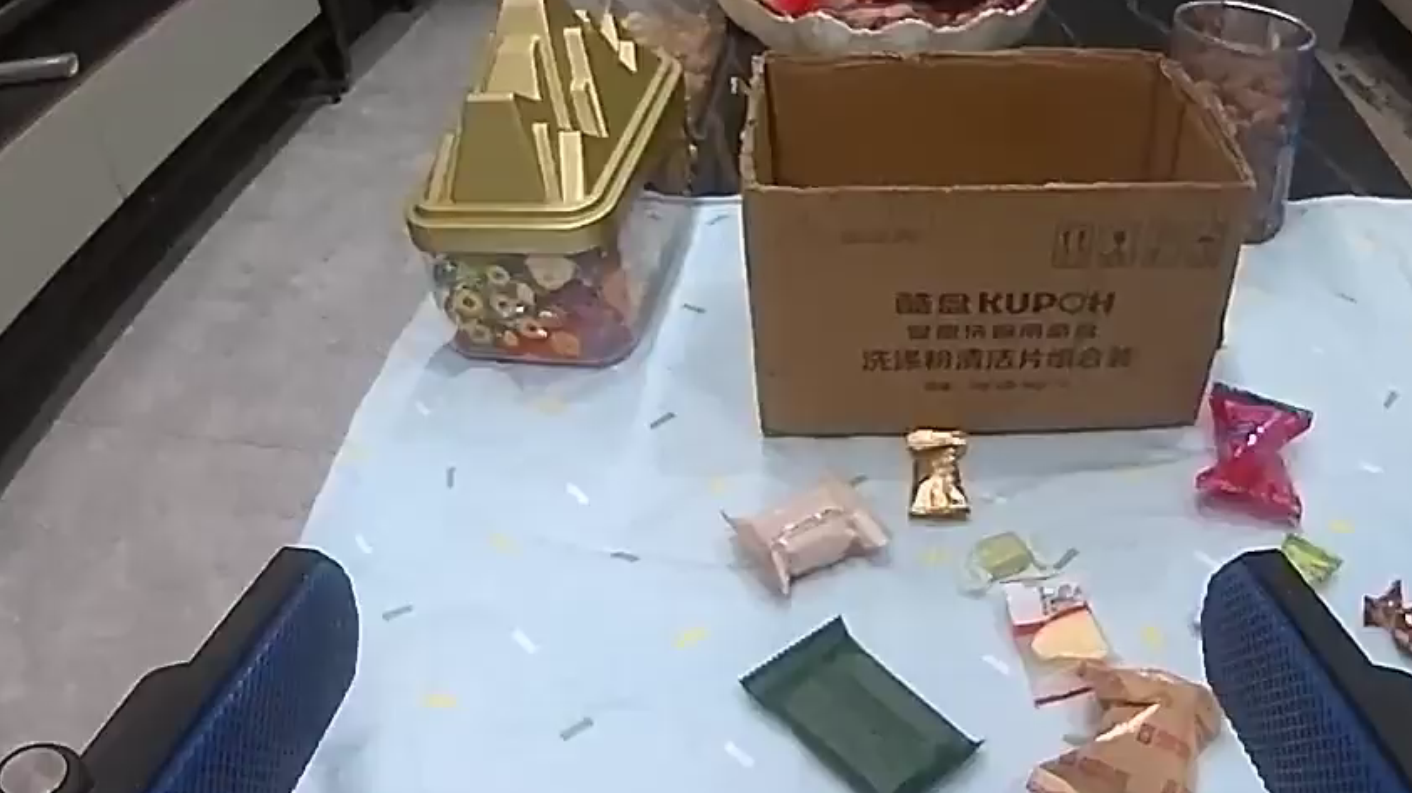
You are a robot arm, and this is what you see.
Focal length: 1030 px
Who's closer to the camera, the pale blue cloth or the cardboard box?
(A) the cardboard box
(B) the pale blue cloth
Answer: B
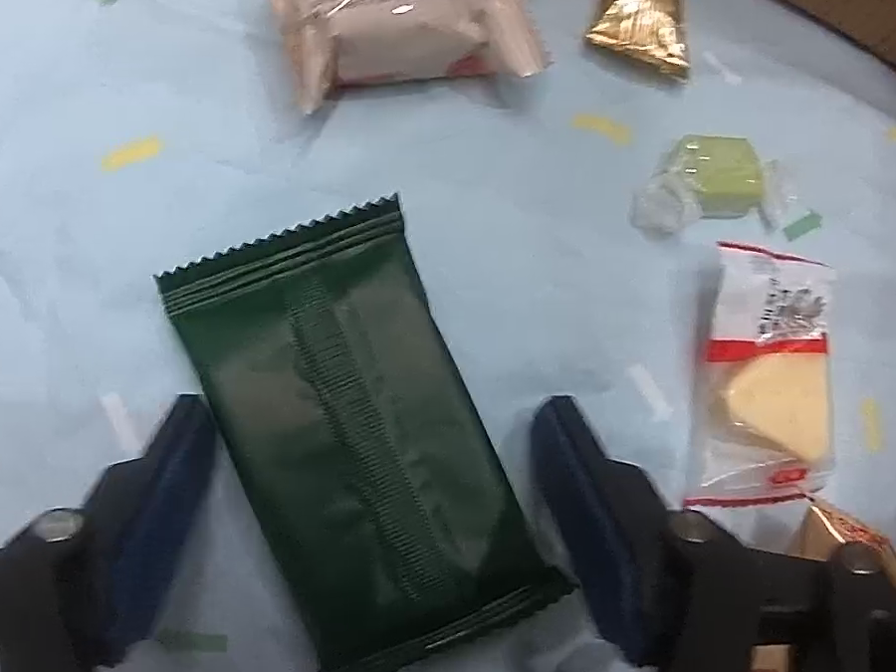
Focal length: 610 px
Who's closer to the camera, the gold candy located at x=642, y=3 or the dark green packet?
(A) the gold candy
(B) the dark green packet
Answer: B
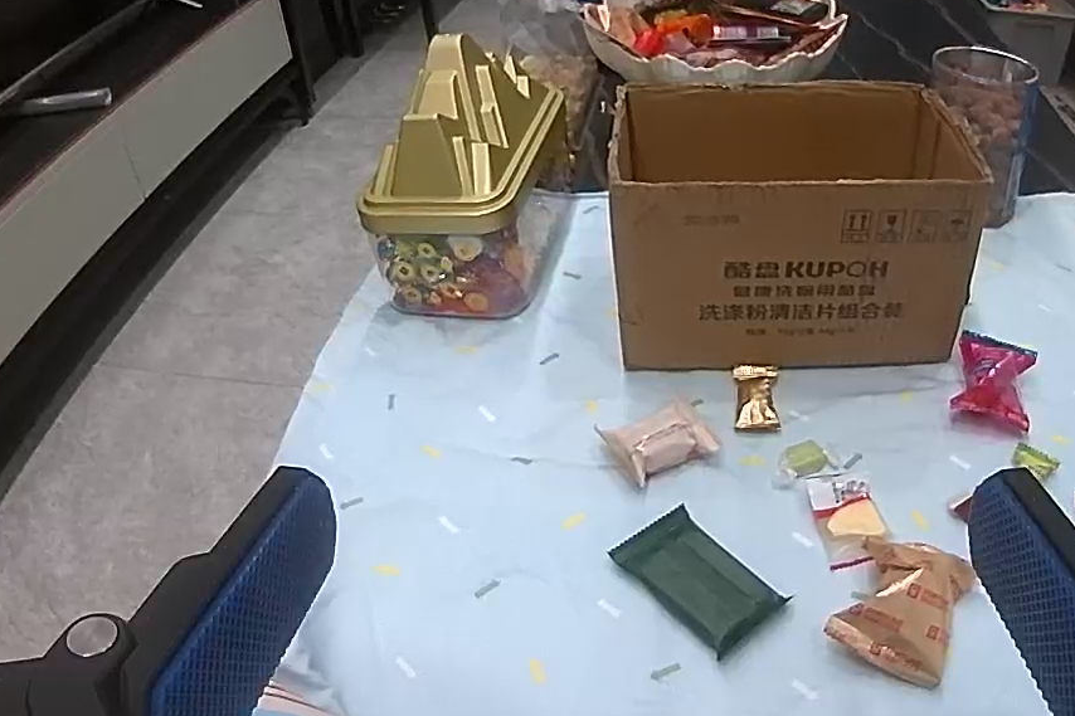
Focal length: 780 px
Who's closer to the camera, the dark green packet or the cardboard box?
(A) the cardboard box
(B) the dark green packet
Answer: B
